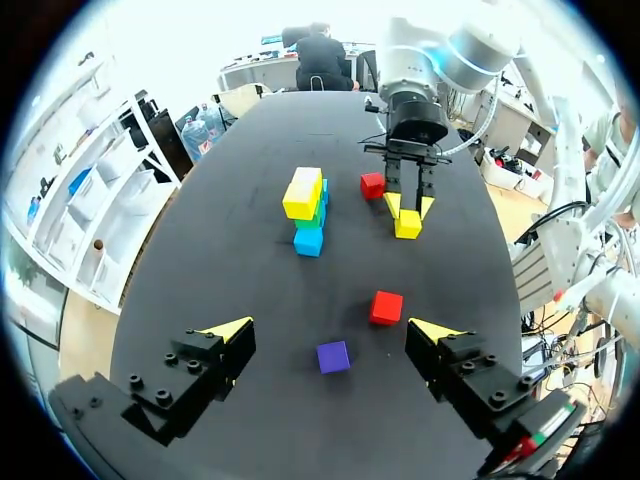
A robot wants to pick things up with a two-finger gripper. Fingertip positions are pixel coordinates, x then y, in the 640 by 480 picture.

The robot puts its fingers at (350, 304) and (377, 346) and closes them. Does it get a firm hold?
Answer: No

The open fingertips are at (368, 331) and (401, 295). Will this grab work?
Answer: Yes

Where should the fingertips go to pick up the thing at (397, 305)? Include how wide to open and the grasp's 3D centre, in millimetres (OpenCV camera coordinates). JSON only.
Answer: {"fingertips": [[362, 307], [404, 315]], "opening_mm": 52, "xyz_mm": [64, 79, 235]}

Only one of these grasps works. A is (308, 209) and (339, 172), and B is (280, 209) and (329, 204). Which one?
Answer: B

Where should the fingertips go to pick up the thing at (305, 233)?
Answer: [[288, 225], [326, 185]]

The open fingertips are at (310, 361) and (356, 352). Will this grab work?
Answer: Yes

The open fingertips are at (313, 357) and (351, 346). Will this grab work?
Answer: Yes

